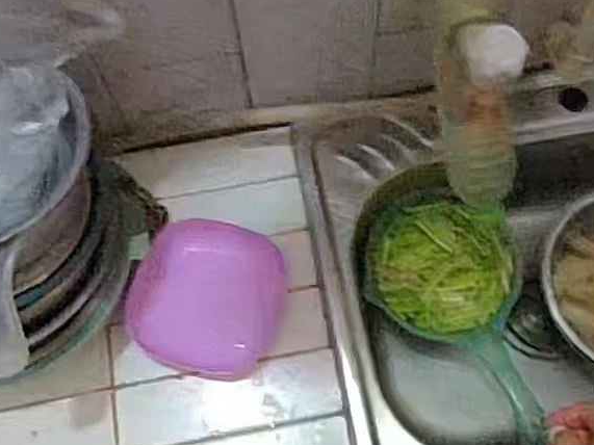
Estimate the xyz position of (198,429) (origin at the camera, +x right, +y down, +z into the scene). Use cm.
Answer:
(-8.9, 18.8, 63.6)

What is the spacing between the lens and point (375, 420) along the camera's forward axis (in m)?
0.623

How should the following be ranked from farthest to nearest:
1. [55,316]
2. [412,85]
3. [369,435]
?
[412,85] → [369,435] → [55,316]

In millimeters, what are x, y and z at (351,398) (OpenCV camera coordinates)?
(49, 160, 630)

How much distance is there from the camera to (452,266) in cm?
74.5

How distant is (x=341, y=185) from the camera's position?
0.710m

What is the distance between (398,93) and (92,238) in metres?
0.331

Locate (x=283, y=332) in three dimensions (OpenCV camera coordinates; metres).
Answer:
(-0.013, 0.104, 0.658)

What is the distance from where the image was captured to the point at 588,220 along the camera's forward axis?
2.570ft

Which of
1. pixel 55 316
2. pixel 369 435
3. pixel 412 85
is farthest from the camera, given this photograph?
pixel 412 85

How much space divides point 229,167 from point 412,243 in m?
0.215

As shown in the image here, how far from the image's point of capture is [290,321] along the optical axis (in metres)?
0.661

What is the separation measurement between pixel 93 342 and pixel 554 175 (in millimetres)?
498

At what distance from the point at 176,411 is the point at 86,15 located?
352 millimetres

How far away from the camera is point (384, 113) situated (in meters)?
0.712

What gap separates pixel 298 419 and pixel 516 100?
1.343 feet

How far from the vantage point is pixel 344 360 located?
64.2 cm

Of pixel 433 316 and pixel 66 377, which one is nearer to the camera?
pixel 66 377

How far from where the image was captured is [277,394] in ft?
2.107

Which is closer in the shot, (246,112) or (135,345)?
(135,345)

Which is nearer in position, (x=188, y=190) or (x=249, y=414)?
(x=249, y=414)

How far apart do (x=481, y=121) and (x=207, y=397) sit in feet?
1.148

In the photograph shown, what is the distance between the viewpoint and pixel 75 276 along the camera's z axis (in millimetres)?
563
